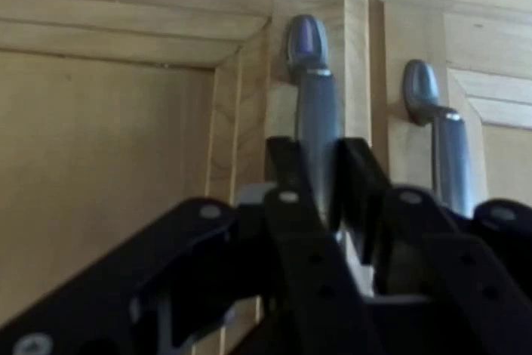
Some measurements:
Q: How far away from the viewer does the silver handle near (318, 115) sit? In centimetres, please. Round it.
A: 17 cm
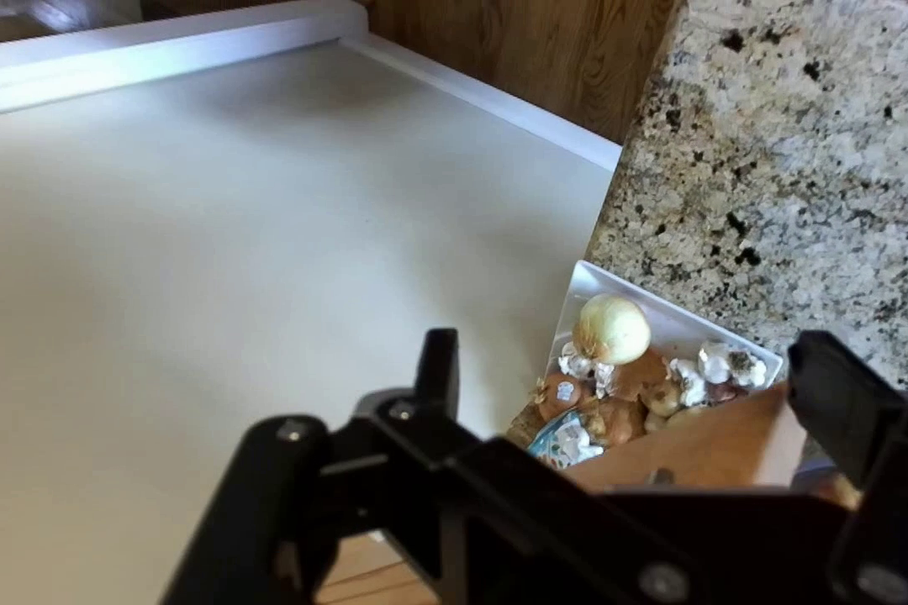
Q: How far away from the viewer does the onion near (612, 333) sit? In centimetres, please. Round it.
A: 75 cm
